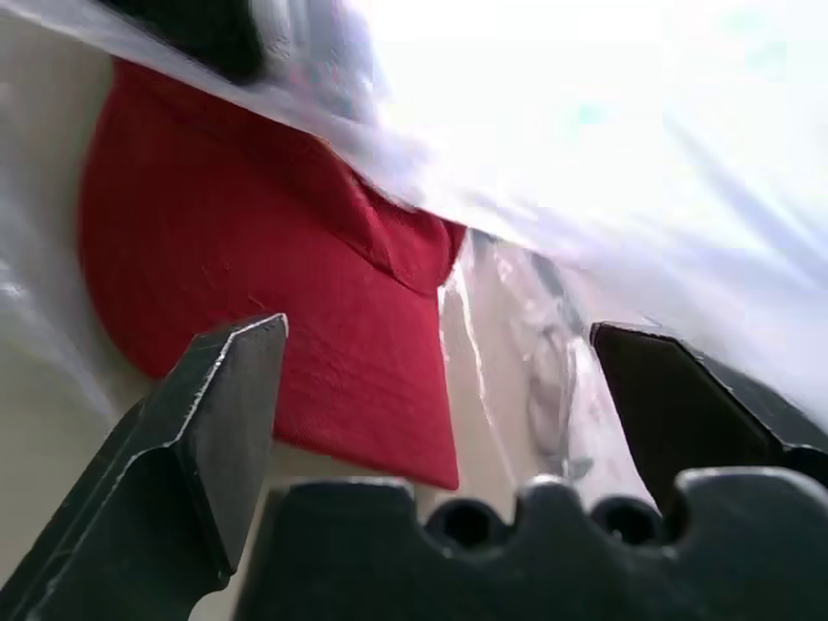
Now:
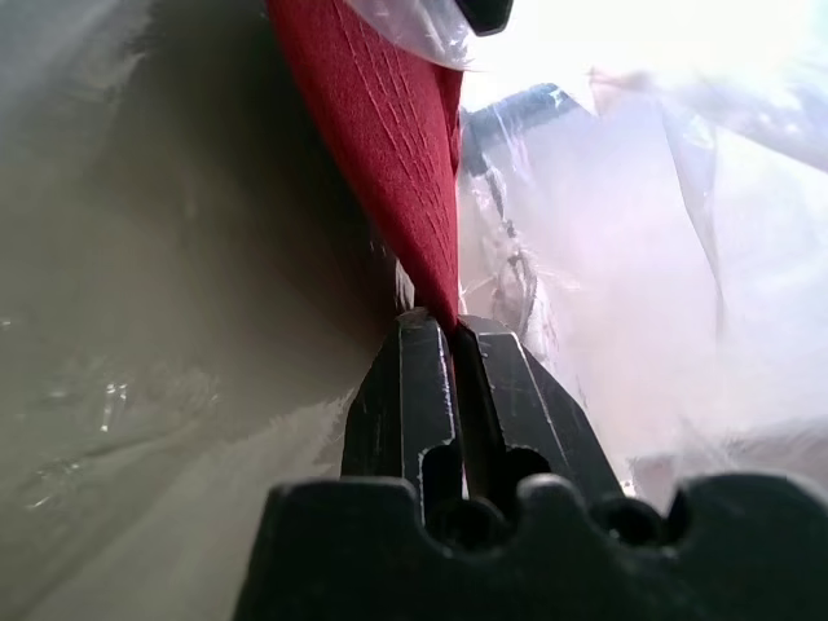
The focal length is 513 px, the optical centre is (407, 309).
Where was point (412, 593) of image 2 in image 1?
on the gripper
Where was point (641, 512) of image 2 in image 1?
on the gripper
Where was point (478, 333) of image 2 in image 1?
moved
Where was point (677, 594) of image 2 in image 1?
on the gripper
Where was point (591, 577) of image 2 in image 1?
on the gripper
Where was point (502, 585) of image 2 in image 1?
on the gripper
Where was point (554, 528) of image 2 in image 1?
on the gripper
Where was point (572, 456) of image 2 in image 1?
on the gripper
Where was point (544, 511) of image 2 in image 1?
on the gripper
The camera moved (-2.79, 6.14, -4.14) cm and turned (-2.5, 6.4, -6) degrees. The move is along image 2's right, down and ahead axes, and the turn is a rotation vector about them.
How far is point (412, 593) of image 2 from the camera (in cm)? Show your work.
Match in image 1: it moves with the camera, so can't triangulate
Estimated depth ≈ 4.7 cm
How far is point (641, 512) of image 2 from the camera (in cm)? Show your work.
Match in image 1: it moves with the camera, so can't triangulate
Estimated depth ≈ 5.8 cm
